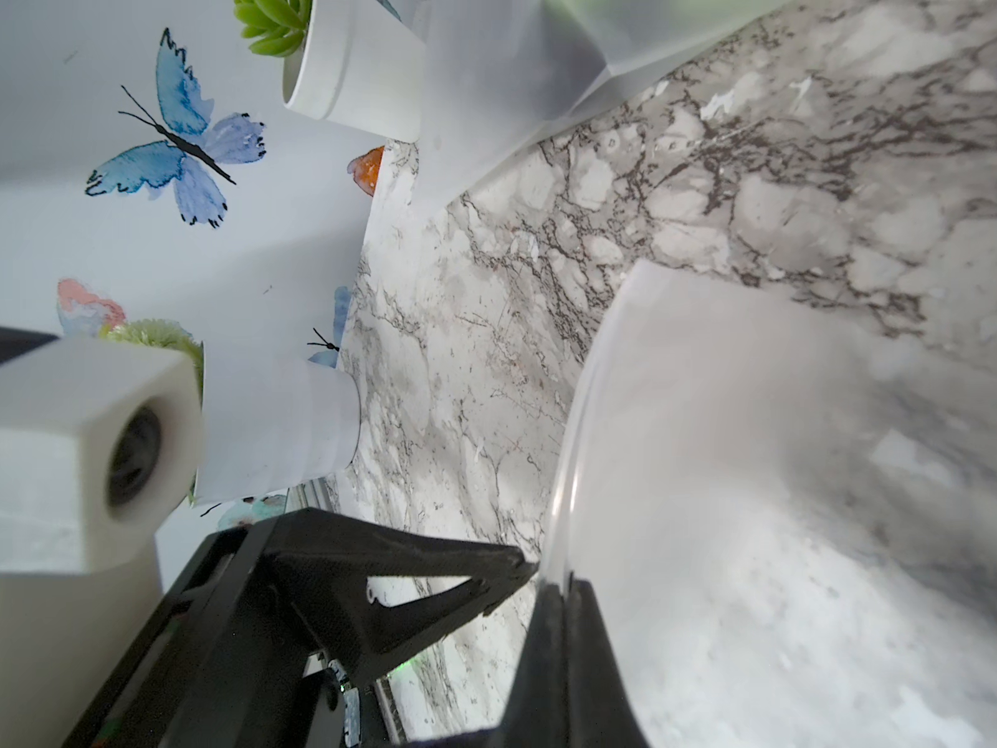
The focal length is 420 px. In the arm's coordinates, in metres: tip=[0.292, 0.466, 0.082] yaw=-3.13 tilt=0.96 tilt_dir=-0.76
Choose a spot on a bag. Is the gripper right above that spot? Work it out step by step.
Bag: pixel (761, 485)
Spot straight below the gripper: (702, 553)
Error right in the picture ~ 0.020 m
Error up in the picture ~ 0.023 m
Picture right, in the arm's axes = (cos(yaw), sin(yaw)) = (cos(-3.13), sin(-3.13)) = (-1.000, -0.012)
Picture up, in the arm's axes = (-sin(yaw), cos(yaw)) = (0.012, -1.000)
Move = error right * picture right + error up * picture up = 0.020 * (-1.000, -0.012) + 0.023 * (0.012, -1.000) = (-0.020, -0.023) m
Goal = tip + move = (0.292, 0.466) + (-0.020, -0.023) = (0.272, 0.443) m
Length of the move = sqrt((-0.020)**2 + (-0.023)**2) = 0.030 m
Lined up (within 0.02 m)? 0.030 >= 0.02, so no
